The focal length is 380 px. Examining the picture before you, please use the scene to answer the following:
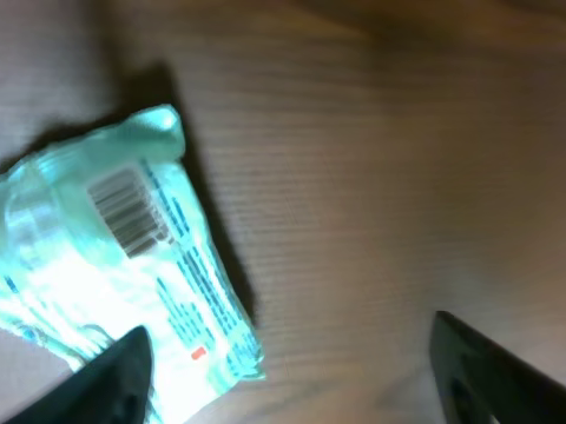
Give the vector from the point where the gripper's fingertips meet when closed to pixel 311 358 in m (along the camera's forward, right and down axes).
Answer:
(0.114, 0.017, 0.046)

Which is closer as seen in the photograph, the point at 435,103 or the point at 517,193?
the point at 435,103

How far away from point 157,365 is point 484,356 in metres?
0.098

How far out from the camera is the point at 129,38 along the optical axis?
0.369 ft

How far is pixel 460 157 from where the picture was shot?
177 mm

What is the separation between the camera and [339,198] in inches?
6.52

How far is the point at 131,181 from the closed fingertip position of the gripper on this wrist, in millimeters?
59

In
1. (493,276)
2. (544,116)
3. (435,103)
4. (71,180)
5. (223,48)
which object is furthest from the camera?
(493,276)

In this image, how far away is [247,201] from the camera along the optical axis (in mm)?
151

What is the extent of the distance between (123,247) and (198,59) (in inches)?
2.50

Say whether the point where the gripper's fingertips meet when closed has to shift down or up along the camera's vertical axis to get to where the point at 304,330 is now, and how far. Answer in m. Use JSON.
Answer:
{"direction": "down", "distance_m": 0.026}

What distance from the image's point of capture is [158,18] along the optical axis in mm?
113

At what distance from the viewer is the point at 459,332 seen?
3.11 inches

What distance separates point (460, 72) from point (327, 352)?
0.154m

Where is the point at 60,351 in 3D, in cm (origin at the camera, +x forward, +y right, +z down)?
(11.3, -6.6, 4.2)

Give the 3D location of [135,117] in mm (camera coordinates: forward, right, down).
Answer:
(117, -46, -29)

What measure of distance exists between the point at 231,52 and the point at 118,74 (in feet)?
0.118

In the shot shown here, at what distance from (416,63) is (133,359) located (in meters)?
0.139

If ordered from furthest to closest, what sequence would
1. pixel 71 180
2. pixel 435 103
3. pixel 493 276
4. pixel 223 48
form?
pixel 493 276
pixel 435 103
pixel 223 48
pixel 71 180

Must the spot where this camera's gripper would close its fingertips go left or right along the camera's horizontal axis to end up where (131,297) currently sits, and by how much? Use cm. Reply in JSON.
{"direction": "left", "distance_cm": 4.4}

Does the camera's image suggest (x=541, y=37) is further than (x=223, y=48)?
Yes

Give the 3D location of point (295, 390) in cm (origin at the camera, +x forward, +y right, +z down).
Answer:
(21.7, 0.7, 10.2)

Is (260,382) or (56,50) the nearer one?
(56,50)

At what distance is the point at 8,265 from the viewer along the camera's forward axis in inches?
3.84

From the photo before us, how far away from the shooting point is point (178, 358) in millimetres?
129

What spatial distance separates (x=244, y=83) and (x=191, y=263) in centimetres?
6.3

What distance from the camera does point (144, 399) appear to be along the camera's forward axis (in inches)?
3.31
